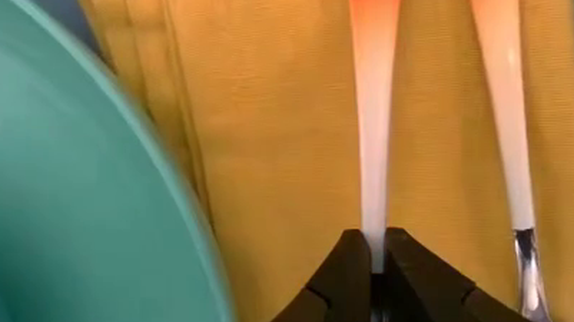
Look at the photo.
depth of the napkin at column 266, row 123 (metres) = 0.131
depth of the surface at column 16, row 76 (metres) = 0.150
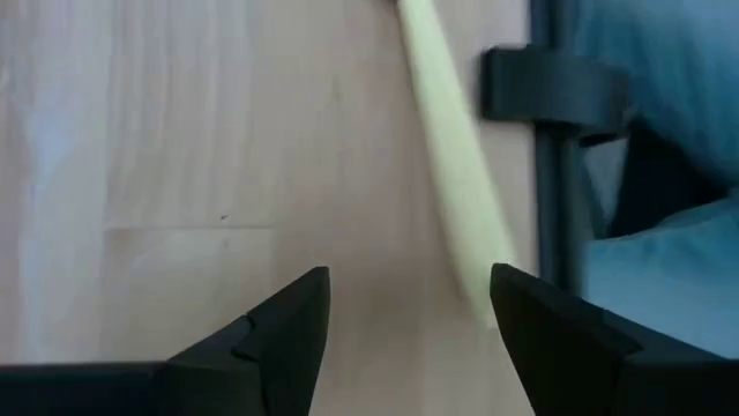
depth of the surface at column 150, row 246 (metres) = 0.113
depth of the frame post at column 564, row 173 (metres) = 0.142
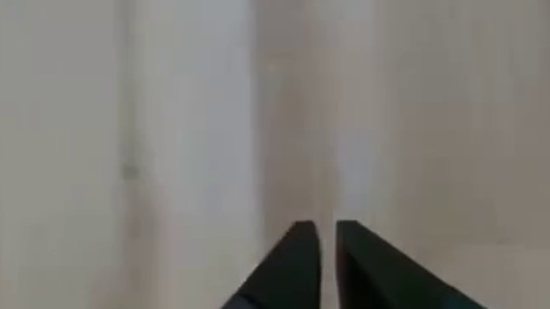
depth of the surface at column 485, row 72 (metres) = 0.185
depth of the surface at column 209, row 217 (metres) = 0.193
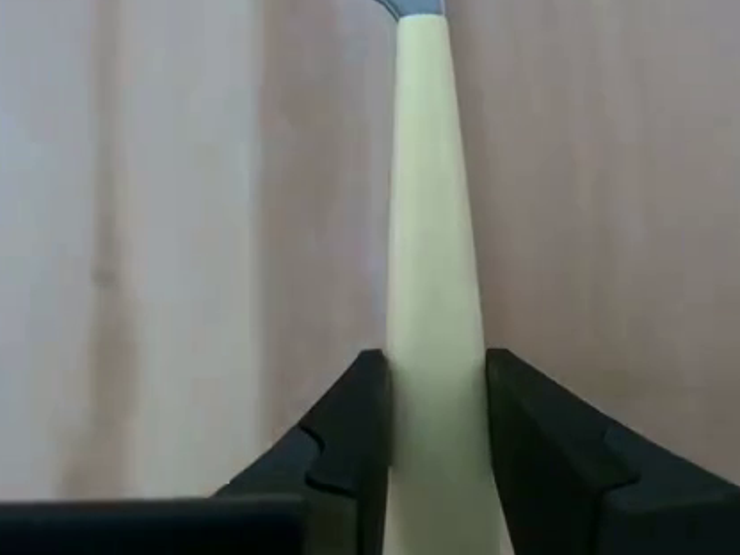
depth of the surface at column 417, row 91 (metres) = 0.117
depth of the knife at column 429, row 230 (metres) = 0.112
